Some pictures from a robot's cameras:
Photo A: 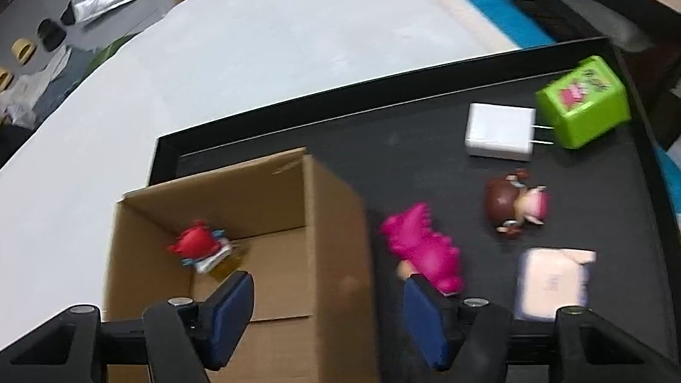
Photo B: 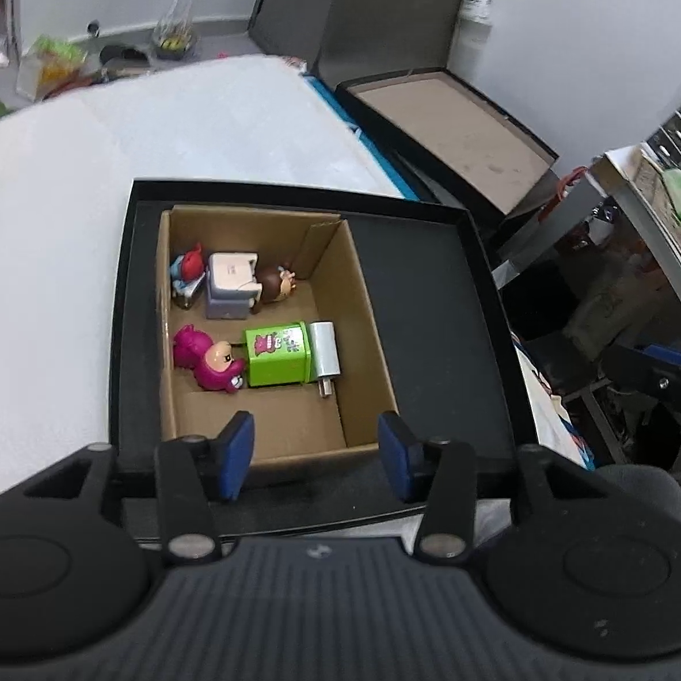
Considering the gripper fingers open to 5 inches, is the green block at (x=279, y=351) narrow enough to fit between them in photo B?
yes
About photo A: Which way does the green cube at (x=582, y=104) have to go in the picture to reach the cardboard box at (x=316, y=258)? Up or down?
down
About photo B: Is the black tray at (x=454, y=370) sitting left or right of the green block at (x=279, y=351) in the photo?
right
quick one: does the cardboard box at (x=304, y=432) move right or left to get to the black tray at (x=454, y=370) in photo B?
right
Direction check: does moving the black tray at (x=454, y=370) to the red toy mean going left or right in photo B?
left
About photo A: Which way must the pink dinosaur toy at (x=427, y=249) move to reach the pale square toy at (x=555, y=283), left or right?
right
